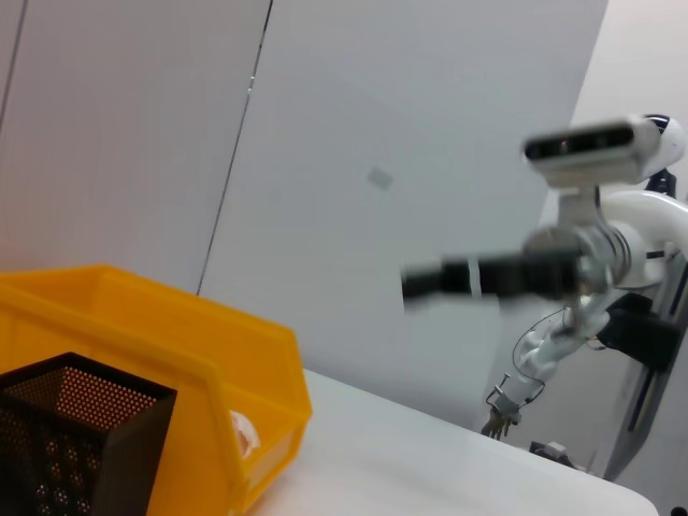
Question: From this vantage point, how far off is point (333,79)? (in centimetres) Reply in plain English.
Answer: Around 83.6 cm.

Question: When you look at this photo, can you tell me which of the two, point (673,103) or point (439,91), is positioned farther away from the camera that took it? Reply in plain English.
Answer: Point (673,103) lies farther out.

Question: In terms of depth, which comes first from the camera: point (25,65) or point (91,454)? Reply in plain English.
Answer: The closer one is point (91,454).

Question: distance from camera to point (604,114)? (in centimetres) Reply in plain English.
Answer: I'd estimate 230.9 cm.

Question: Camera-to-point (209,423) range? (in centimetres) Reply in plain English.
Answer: The depth is 40.3 cm.

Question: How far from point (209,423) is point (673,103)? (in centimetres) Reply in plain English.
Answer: 233.1 cm or so.

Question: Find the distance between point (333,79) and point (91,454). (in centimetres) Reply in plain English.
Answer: About 63.0 cm, straight-line.

